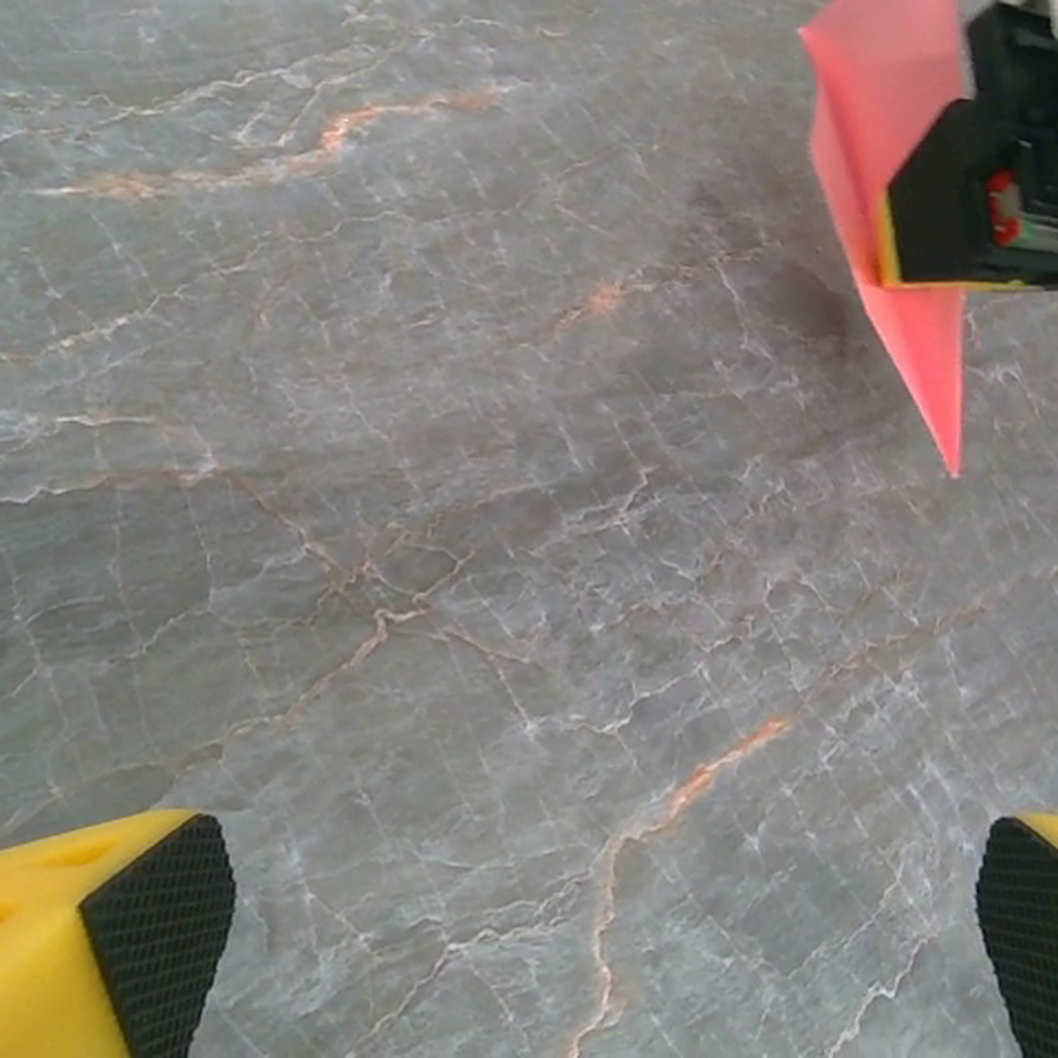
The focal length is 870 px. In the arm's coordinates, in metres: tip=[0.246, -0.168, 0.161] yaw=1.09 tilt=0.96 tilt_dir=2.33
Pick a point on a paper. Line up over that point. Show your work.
Paper: pixel (884, 120)
Going straight down, the gripper lands at: (366, 902)
Offset right in the picture ≈ 0.157 m
Offset up in the picture ≈ 0.276 m
Picture right, in the arm's axes = (cos(yaw), sin(yaw)) = (cos(1.09), sin(1.09)) = (0.462, 0.887)
Picture up, in the arm's axes = (-sin(yaw), cos(yaw)) = (-0.887, 0.462)
Move = offset right · picture right + offset up · picture up = 0.157 · (0.462, 0.887) + 0.276 · (-0.887, 0.462) = (-0.172, 0.267) m
Target = tip + move = (0.246, -0.168) + (-0.172, 0.267) = (0.074, 0.099) m
Distance to move = √((-0.172)² + 0.267²) = 0.318 m
Lined up before moving (within 0.02 m)? 0.318 ≥ 0.02, so no
